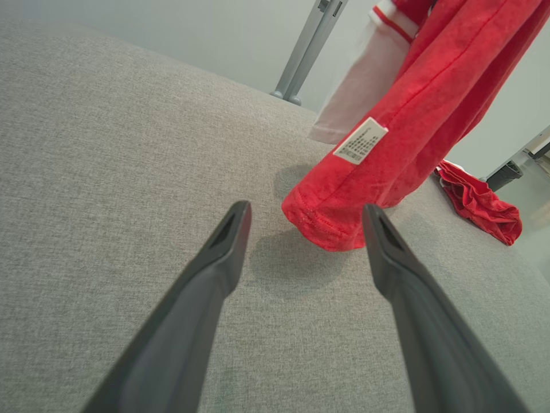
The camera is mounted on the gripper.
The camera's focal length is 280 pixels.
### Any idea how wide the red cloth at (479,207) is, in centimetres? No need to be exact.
Something like 6 cm.

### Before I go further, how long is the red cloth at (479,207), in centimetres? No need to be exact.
Maybe 16 cm.

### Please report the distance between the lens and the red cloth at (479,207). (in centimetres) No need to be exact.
I'd estimate 44 cm.

